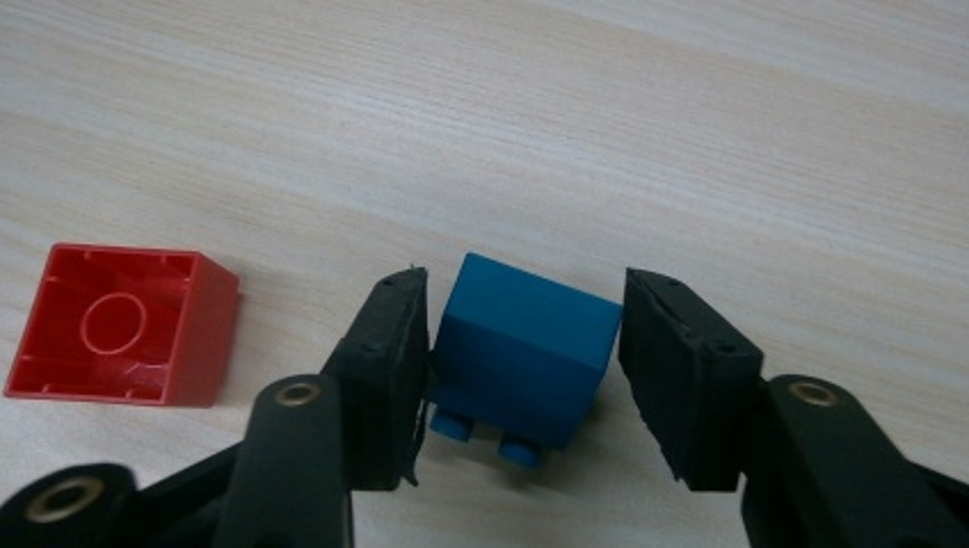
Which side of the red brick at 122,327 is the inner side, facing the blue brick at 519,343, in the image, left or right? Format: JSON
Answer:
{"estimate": "right"}
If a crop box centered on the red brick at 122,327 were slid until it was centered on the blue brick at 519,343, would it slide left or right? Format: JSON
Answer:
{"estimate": "right"}
